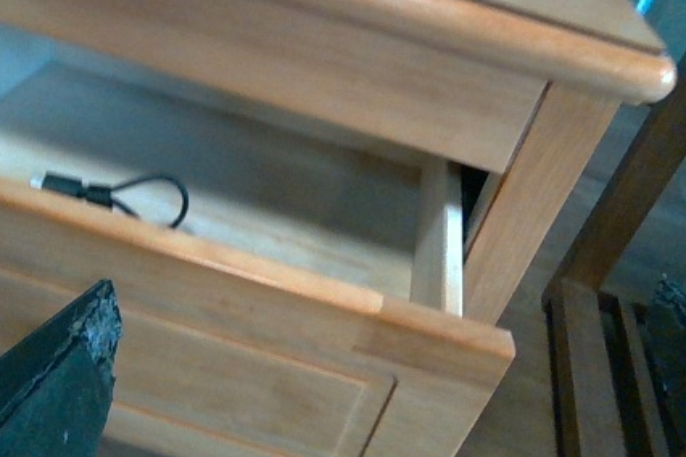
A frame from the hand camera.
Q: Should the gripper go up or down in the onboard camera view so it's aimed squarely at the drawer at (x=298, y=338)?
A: The answer is down.
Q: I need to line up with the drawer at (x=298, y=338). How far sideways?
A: From here, 1.7cm to the left.
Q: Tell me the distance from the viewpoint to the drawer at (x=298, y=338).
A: Approximately 26.6cm.
